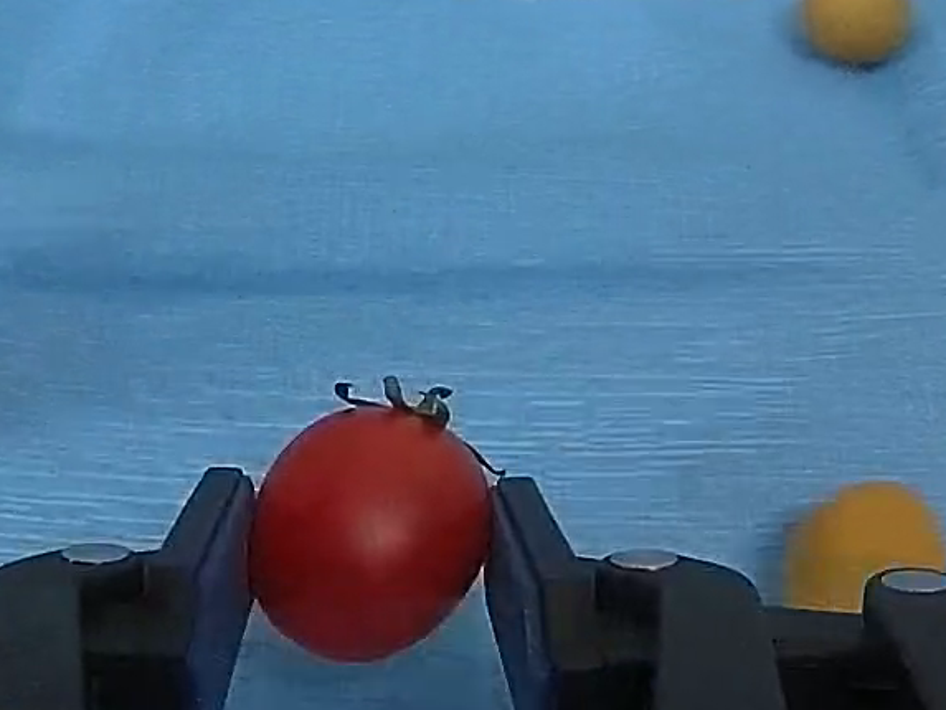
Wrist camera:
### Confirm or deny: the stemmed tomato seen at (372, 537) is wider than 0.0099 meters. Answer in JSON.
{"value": true}

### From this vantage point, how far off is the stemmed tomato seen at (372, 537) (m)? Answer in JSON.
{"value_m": 0.121}

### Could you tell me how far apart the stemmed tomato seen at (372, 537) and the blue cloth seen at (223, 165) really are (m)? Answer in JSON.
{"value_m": 0.134}

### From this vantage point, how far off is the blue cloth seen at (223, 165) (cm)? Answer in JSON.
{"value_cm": 24.4}

